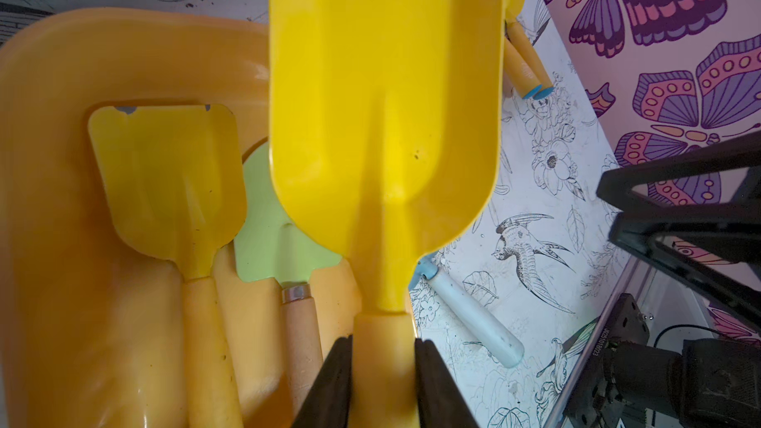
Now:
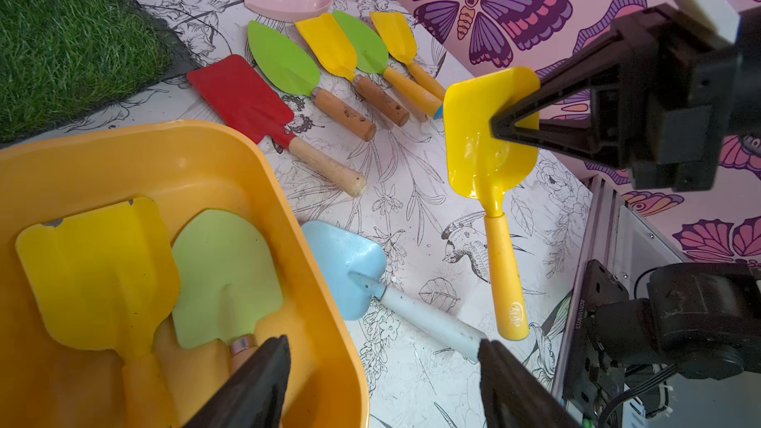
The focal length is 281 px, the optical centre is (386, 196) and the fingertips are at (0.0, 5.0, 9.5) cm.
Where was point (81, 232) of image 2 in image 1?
[153, 126]
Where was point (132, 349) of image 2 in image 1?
[192, 268]
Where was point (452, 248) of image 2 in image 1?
[504, 244]
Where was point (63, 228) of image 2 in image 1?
[136, 118]
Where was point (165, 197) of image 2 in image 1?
[240, 109]
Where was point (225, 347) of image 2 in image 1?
[278, 287]
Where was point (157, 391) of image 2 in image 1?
[214, 318]
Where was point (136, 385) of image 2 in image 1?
[195, 307]
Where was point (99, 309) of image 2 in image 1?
[164, 215]
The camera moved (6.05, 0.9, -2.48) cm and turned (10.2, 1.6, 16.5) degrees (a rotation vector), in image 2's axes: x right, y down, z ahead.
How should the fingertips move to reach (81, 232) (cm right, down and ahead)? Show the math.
Match in image 1: (153, 126)
Lens distortion: small
Corrected for the turn = (153, 126) rotated by (-10.2, -1.6, -16.5) degrees = (138, 246)
Disparity in x = 138 - 81 = 57 px
Pixels from centre = 138 - 386 = -248 px
Depth = (focal length * move right - pixels from centre * move ahead) / disparity = (281 * 6.05 - (-248) * (-2.48)) / 57 = (1700.05 - 615.04) / 57 = 1085.01 / 57 = 19.0 cm
Right of the camera = (x - centre x) * depth / focal length = (81 - 386) * 19.0 / 281 = -20.6 cm
Down from the camera = (y - centre y) * depth / focal length = (232 - 196) * 19.0 / 281 = 2.4 cm
Offset = (right, down, depth) - fingertips = (-20.6, 2.4, 19.0) - (0.0, 5.0, 9.5) = (-20.6, -2.6, 9.5) cm
Between the fingers? no
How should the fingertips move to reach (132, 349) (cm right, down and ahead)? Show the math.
Match in image 1: (192, 268)
Lens distortion: small
Corrected for the turn = (192, 268) rotated by (-10.2, -1.6, -16.5) degrees = (202, 387)
Disparity in x = 202 - 132 = 70 px
Pixels from centre = 202 - 386 = -184 px
Depth = (focal length * move right - pixels from centre * move ahead) / disparity = (281 * 6.05 - (-184) * (-2.48)) / 70 = (1700.05 - 456.32) / 70 = 1243.73 / 70 = 17.8 cm
Right of the camera ~ -16.1 cm
Down from the camera ~ 9.2 cm
Offset = (right, down, depth) - fingertips = (-16.1, 9.2, 17.8) - (0.0, 5.0, 9.5) = (-16.1, 4.2, 8.3) cm
Between the fingers? no
